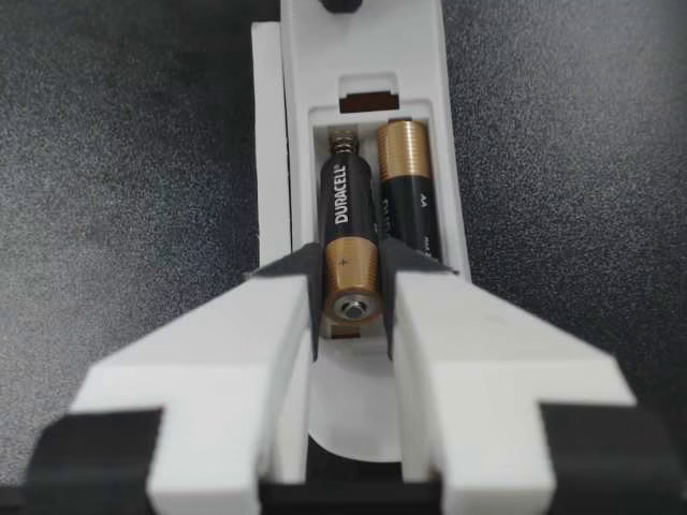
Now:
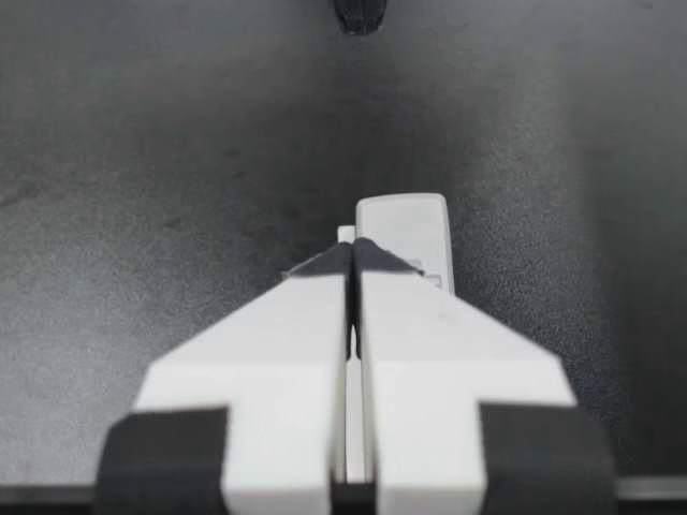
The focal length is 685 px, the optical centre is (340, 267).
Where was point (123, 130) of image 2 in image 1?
out of view
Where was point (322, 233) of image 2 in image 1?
[224, 35]
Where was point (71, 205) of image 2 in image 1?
out of view
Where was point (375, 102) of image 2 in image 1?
out of view
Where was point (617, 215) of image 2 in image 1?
out of view
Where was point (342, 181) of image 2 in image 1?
out of view
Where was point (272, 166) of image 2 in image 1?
out of view
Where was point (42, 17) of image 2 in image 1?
out of view
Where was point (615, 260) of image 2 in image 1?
out of view
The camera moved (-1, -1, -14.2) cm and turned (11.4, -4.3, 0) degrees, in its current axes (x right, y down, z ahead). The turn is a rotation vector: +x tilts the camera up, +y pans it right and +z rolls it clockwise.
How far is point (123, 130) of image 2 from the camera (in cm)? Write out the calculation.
Same point in image 1: out of view, so can't triangulate
Estimated depth ~ 41.3 cm
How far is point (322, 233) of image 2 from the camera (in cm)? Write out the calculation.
Same point in image 1: (224, 35)
Lens distortion: small
With the camera's turn undone = (224, 35) rotated by (-11.4, 4.3, 0) degrees = (280, 181)
Disparity in y = 181 - 233 = -52 px
Pixels from centre = 181 - 267 = -86 px
Depth = (focal length * move down - pixels from centre * move ahead) / disparity = (685 * (-1) - (-86) * (-14.2)) / (-52) = (-685 - 1221.2) / (-52) = -1906.2 / (-52) = 36.7 cm
